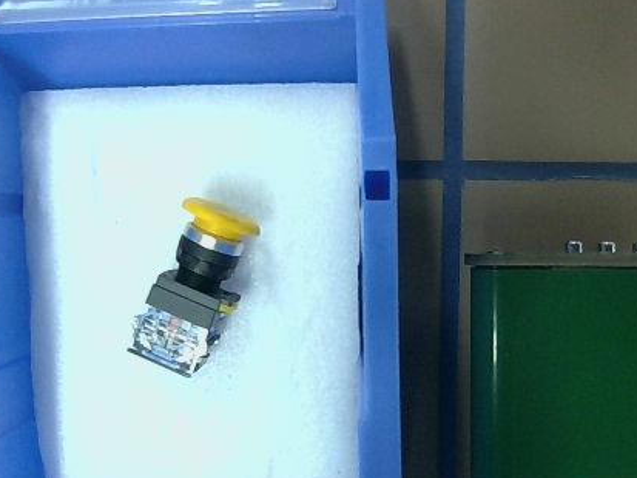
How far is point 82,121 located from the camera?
0.36m

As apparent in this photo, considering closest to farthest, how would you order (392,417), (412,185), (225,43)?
(392,417) → (225,43) → (412,185)

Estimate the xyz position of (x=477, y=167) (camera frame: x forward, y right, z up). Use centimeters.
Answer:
(37.4, 8.2, 3.7)

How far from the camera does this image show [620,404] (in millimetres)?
303

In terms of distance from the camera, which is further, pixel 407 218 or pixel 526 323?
pixel 407 218

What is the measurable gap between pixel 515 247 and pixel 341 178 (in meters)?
0.10

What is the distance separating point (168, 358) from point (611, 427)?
19.6 centimetres

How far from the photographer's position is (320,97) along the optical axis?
351mm

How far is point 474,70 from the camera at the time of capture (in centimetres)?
37.3

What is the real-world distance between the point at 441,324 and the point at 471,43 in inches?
5.77

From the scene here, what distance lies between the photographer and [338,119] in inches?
13.78

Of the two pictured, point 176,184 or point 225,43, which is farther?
point 176,184

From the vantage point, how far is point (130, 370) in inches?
13.99

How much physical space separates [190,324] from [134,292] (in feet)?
0.15

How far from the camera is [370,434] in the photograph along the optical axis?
24.4 centimetres

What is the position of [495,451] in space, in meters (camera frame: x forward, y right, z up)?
(0.306, 0.076, -0.091)

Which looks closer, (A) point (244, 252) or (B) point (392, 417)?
(B) point (392, 417)

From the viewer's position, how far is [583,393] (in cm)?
30.3

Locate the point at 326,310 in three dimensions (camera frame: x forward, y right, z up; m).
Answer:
(0.350, 0.004, -0.035)

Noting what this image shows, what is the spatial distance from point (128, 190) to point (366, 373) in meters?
0.17

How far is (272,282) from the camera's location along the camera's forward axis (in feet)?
1.15

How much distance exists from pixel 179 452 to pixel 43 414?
72mm

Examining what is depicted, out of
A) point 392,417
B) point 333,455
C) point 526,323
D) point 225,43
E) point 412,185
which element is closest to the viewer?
point 392,417
